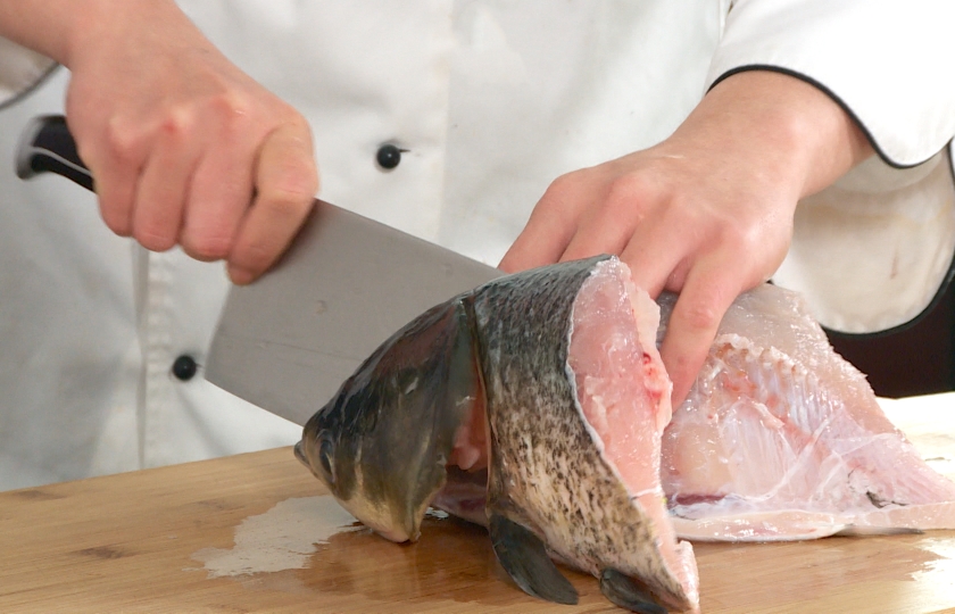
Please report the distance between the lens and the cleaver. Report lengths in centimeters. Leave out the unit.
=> 90.2
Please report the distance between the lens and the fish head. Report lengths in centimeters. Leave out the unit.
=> 79.0
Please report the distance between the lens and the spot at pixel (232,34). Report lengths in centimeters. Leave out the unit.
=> 109.7
